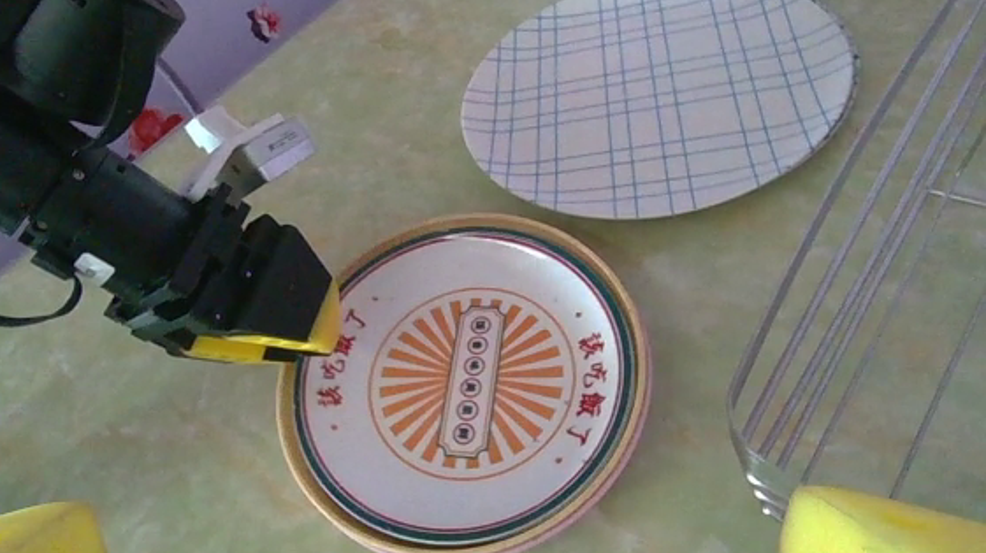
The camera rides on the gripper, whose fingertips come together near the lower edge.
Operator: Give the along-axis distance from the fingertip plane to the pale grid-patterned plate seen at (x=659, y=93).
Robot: approx. 40.1 centimeters
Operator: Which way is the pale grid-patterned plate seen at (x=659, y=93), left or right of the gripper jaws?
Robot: right
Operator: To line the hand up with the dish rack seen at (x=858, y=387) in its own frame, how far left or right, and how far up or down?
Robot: right: 20.4 centimeters, down: 11.9 centimeters
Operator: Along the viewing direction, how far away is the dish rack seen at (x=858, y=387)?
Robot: approx. 32.5 centimeters
